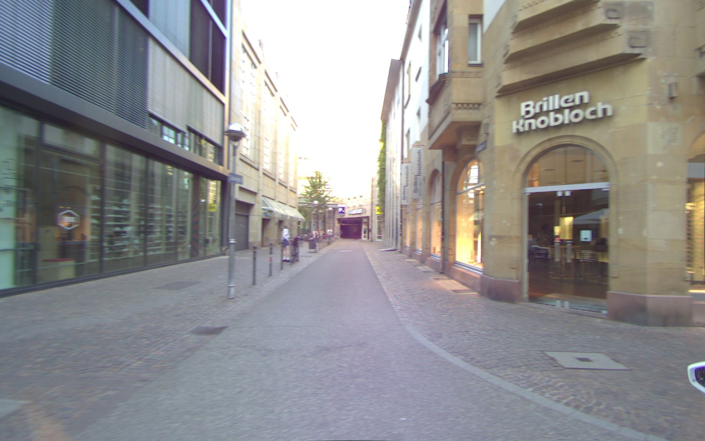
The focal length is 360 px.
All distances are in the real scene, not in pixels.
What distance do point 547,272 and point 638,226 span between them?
609cm

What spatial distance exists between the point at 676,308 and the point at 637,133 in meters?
2.78

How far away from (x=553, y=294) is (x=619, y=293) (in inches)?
81.3

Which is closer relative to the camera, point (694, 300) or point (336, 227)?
point (694, 300)

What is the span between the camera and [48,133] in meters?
8.64

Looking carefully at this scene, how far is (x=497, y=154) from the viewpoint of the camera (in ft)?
25.0

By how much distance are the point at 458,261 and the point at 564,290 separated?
9.72 feet

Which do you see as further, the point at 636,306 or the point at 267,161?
the point at 267,161

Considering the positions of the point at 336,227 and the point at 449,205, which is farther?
the point at 336,227

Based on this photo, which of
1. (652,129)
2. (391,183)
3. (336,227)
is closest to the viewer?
(652,129)

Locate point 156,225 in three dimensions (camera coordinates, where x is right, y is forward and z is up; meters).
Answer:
(-8.40, 15.27, -0.09)

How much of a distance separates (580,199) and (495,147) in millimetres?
14822

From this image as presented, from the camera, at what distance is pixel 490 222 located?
7.78m

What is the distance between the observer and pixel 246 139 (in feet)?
78.8

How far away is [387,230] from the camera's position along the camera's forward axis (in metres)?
32.8

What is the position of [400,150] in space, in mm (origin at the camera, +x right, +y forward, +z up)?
(2989, 23808, 4561)

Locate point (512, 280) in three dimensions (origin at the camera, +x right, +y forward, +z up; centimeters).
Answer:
(318, 734, -113)

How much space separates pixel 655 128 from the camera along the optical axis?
5.87 metres

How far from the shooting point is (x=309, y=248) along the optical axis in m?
26.0

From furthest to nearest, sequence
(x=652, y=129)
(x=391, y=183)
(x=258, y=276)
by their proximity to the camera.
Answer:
(x=391, y=183), (x=258, y=276), (x=652, y=129)

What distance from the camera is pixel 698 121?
19.4 ft

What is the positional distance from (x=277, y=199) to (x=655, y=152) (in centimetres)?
2945

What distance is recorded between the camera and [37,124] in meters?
8.02
